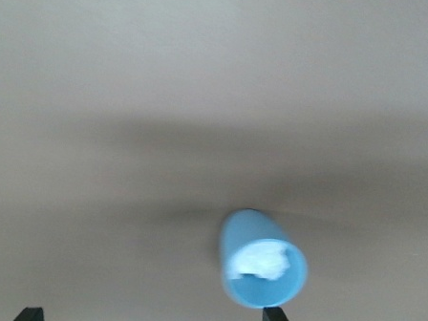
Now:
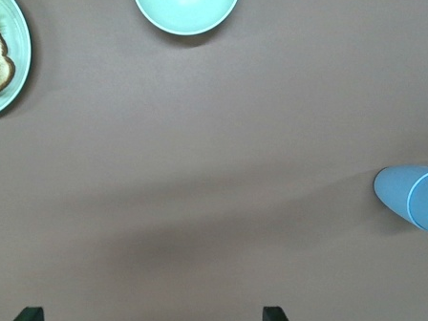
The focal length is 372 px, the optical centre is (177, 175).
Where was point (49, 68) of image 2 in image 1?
out of view
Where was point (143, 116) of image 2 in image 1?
out of view
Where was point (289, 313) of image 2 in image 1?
out of view
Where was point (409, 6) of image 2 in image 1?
[319, 24]
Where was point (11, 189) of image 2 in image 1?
out of view
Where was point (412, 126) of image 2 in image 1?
[285, 171]
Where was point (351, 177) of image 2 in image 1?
[200, 210]
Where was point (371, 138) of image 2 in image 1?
[234, 171]
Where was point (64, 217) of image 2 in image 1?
out of view
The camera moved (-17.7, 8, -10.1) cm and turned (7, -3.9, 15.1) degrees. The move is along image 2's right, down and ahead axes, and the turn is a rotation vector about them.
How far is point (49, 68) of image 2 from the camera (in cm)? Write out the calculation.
Match in image 1: out of view, so can't triangulate
Depth by eye ≈ 50.5 cm
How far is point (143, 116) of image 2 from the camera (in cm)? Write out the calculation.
Match in image 1: out of view, so can't triangulate
Depth by eye ≈ 51.8 cm
